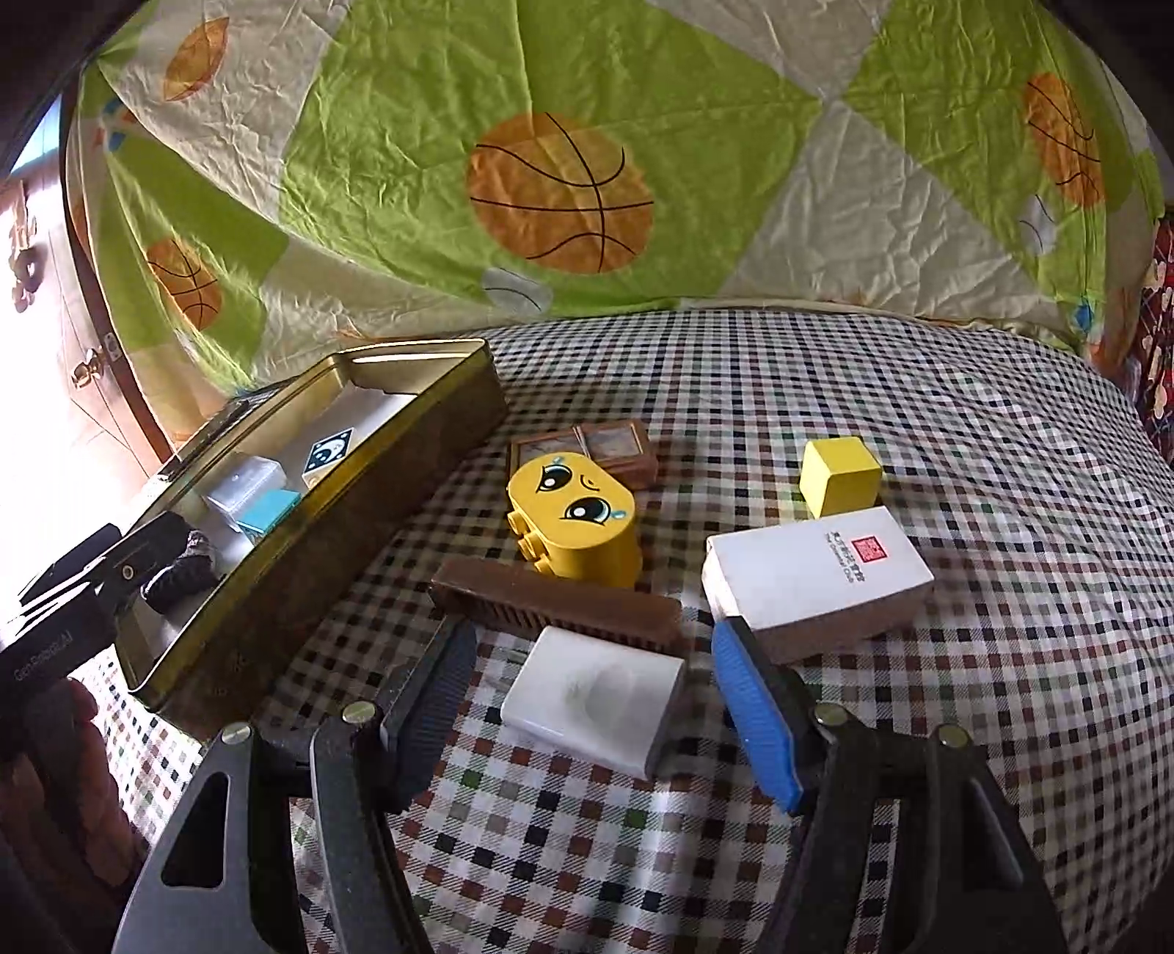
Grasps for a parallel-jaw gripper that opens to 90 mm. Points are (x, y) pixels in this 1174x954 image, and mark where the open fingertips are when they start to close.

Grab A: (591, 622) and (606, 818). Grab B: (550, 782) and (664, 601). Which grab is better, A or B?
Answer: B

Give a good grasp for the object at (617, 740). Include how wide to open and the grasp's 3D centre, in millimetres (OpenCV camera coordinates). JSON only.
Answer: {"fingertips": [[497, 679], [718, 738]], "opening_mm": 77, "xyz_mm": [2, 65, 133]}

